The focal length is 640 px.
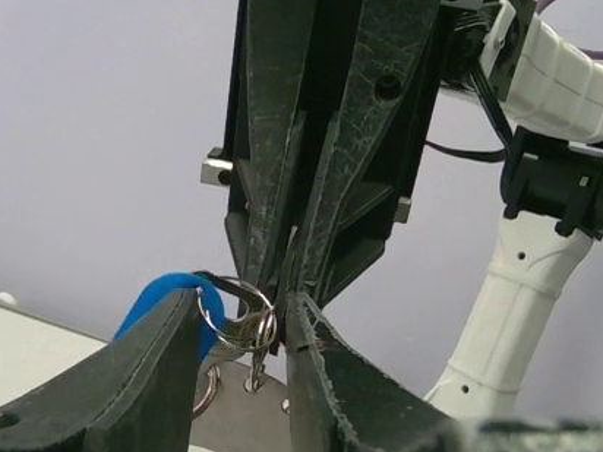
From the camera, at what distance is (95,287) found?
3.132ft

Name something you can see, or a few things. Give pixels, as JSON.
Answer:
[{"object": "keyring", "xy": [208, 392]}, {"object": "blue key", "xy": [155, 296]}]

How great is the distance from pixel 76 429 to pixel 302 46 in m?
0.147

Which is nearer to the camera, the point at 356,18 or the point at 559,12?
the point at 356,18

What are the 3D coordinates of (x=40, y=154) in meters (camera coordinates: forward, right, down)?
(0.943, -0.399, -0.109)

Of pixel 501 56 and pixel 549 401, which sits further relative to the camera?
pixel 549 401

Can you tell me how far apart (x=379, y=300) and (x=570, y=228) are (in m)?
0.386

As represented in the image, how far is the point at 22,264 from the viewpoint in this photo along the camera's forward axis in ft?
3.206

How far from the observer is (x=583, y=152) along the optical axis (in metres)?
0.510

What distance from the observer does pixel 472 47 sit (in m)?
0.313

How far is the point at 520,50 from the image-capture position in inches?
13.84

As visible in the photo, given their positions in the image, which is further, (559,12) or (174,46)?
(174,46)

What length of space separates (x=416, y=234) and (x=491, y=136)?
154 mm

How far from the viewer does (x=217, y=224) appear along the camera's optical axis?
0.898m

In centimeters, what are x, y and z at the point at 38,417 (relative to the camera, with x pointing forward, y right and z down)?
(7.1, -3.0, 2.2)

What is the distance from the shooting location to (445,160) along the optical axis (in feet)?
2.682

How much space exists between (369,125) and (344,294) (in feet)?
2.318

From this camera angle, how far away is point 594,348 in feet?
2.767
